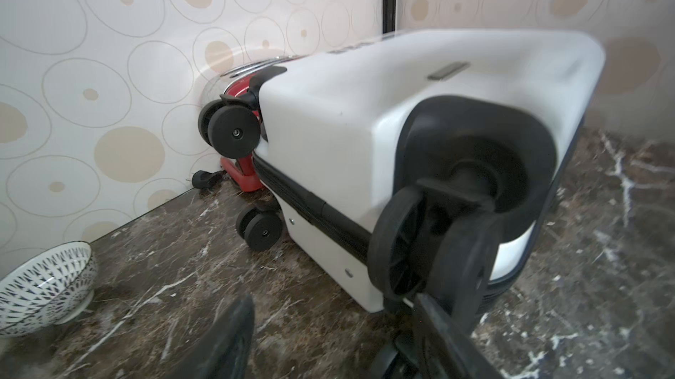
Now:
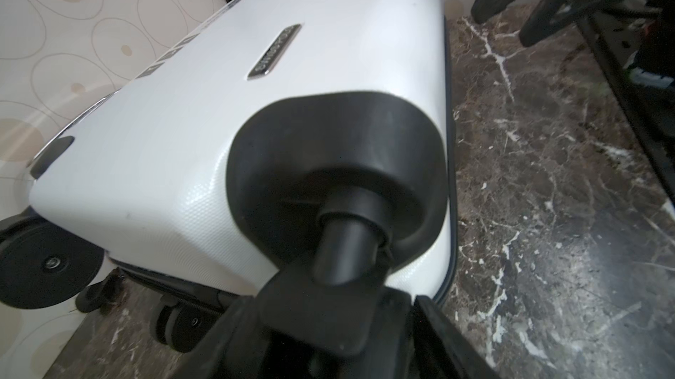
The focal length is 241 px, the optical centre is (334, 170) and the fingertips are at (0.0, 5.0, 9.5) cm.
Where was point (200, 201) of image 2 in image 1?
[389, 124]
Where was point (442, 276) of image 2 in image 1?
[505, 270]
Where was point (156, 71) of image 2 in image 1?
[343, 54]
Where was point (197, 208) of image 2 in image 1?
[386, 127]
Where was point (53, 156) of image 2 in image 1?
[273, 73]
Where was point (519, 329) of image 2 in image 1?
out of view
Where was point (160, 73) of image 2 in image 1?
[347, 56]
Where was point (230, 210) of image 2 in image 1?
[398, 139]
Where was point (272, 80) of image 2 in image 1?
[446, 84]
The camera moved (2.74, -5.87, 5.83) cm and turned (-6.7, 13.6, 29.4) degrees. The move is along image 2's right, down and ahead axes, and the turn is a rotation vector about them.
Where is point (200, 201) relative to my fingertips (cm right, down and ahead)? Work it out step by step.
Same point in image 1: (389, 124)
Lens distortion: small
Corrected for the turn = (389, 124) rotated by (6.7, -13.6, -29.4) degrees = (297, 89)
Parallax in y = 89 − 201 = -112 px
Pixels from centre = 89 − 170 = -81 px
Depth = (focal length × move down − pixels from centre × move ahead) / parallax = (241 × (-5.87) − (-81) × 5.83) / (-112) = (-1414.67 − (-472.23)) / (-112) = -942.44 / (-112) = 8.4 cm
Right of the camera = (x − centre x) × depth / focal length = (200 − 334) × 8.4 / 241 = -4.7 cm
Down from the camera = (y − centre y) × depth / focal length = (201 − 170) × 8.4 / 241 = 1.1 cm
From the fingertips = (right, down, depth) − fingertips = (-4.7, 1.1, 8.4) − (0.0, 5.0, 9.5) = (-4.7, -3.9, -1.1) cm
Between the fingers? no
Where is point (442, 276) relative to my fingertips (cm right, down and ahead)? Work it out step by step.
Same point in image 1: (505, 270)
Lens distortion: small
Corrected for the turn = (505, 270) rotated by (6.7, -13.6, -29.4) degrees = (445, 161)
Parallax in y = 161 − 276 = -115 px
Pixels from centre = 161 − 170 = -9 px
Depth = (focal length × move down − pixels from centre × move ahead) / parallax = (241 × (-5.87) − (-9) × 5.83) / (-115) = (-1414.67 − (-52.47)) / (-115) = -1362.2 / (-115) = 11.8 cm
Right of the camera ≈ 5.3 cm
Down from the camera ≈ 4.9 cm
From the fingertips = (right, down, depth) − fingertips = (5.3, 4.9, 11.8) − (0.0, 5.0, 9.5) = (5.3, -0.1, 2.3) cm
Between the fingers? no
